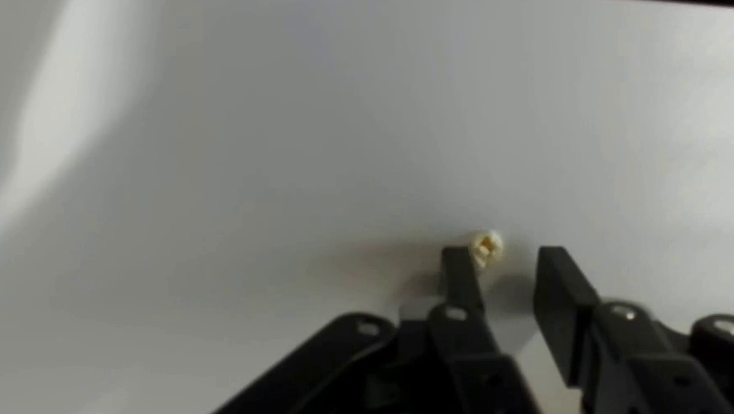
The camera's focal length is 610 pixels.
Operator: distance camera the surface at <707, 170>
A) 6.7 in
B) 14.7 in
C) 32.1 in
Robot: A)
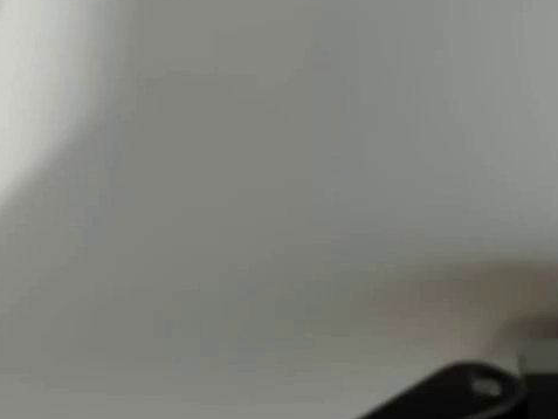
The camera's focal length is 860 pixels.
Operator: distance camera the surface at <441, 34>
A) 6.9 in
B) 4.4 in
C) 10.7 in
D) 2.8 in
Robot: A)
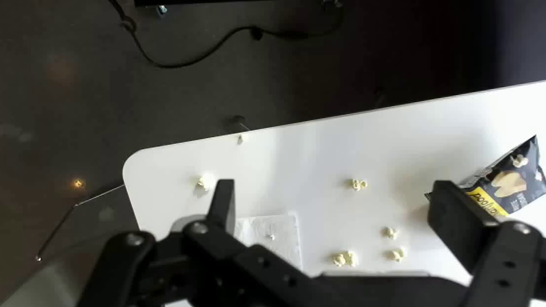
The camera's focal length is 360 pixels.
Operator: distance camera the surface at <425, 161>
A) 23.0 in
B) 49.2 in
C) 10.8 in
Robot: A)
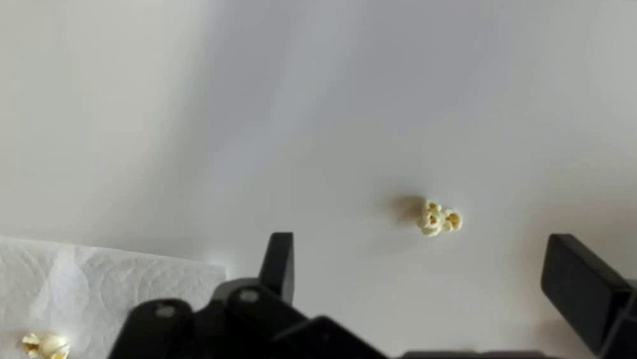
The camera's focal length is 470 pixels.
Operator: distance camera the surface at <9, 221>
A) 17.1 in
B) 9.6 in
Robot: B)
